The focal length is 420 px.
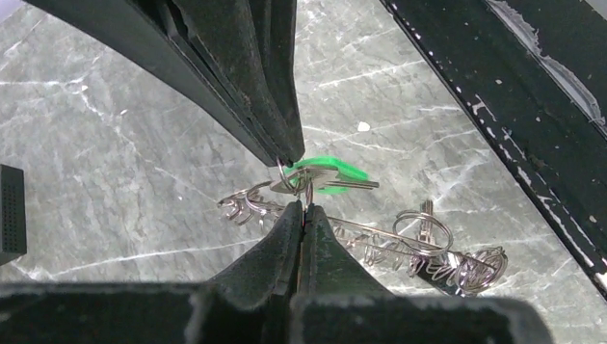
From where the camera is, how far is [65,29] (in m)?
0.525

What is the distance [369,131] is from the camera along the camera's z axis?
34.2 cm

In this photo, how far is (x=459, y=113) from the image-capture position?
31.8 centimetres

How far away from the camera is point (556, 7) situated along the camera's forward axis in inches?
12.03

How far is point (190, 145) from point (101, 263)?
0.142 m

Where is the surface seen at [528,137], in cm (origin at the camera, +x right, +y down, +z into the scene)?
(16.5, -2.5, 29.4)

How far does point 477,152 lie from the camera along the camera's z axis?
12.05 inches

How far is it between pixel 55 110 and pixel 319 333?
54.9 cm

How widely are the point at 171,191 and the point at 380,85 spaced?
0.216 m

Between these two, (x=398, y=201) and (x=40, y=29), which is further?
(x=40, y=29)

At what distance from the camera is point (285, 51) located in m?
0.134

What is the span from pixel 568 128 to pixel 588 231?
0.073 m

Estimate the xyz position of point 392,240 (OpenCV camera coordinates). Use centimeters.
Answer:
(6.7, 5.1, 31.2)

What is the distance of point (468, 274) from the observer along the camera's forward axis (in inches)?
11.23

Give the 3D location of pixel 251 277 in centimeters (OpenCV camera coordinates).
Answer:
(-1.0, 2.1, 8.3)

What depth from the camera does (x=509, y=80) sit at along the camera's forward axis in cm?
30.9

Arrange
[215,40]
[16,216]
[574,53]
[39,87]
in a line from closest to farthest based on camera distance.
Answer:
[215,40] → [574,53] → [16,216] → [39,87]

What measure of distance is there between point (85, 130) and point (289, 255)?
443 millimetres

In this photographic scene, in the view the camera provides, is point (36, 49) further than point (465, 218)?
Yes

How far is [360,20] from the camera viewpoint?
0.372 m

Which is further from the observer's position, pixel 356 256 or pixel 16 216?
pixel 16 216

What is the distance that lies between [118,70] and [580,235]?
1.529 ft

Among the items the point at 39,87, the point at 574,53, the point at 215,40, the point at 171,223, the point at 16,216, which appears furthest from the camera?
the point at 39,87
